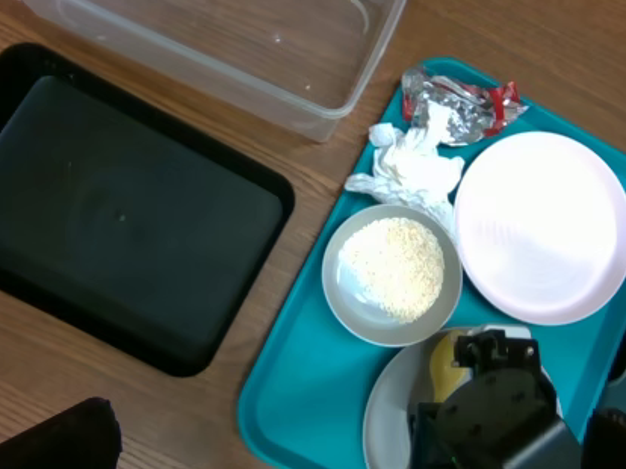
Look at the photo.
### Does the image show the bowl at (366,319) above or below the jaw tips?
In the image, the bowl at (366,319) is above the jaw tips.

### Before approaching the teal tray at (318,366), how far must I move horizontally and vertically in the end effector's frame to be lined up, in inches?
Aligning the claw with the teal tray at (318,366) in gripper coordinates takes 1.2 in to the left and 8.4 in down.

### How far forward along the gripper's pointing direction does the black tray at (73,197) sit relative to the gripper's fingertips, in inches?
In the gripper's forward direction, the gap from the tips to the black tray at (73,197) measures 13.1 in.

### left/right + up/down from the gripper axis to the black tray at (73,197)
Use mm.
The in-plane displacement from the gripper axis to the black tray at (73,197) amounts to 244 mm to the left and 73 mm down.

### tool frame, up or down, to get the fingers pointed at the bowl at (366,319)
In the end effector's frame, pointing straight at the bowl at (366,319) requires the gripper to move down.

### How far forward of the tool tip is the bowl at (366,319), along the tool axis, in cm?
The approach depth from the fingertips to the bowl at (366,319) is about 29.8 cm.

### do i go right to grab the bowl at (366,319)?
Yes

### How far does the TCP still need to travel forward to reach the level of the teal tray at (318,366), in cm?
Along the gripper's pointing direction, the teal tray at (318,366) lies ahead of the fingertips by 28.1 cm.

